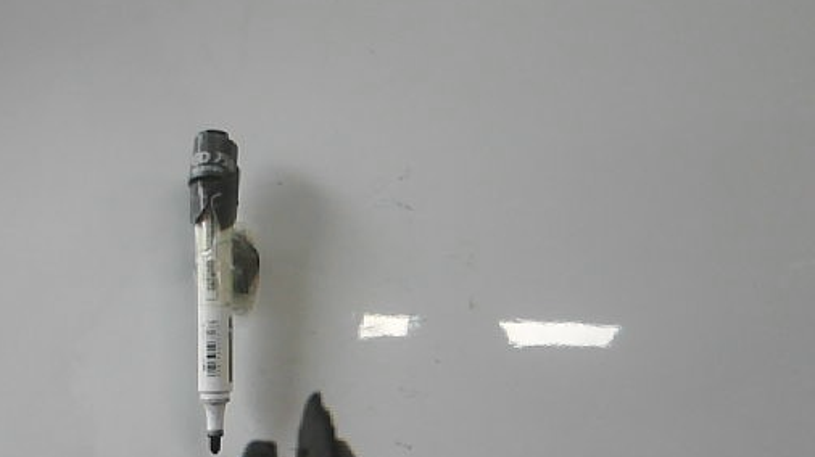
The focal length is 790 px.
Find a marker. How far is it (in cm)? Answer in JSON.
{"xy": [215, 155], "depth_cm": 30.9}
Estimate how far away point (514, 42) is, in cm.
36.6
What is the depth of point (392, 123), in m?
0.362
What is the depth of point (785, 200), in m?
0.356
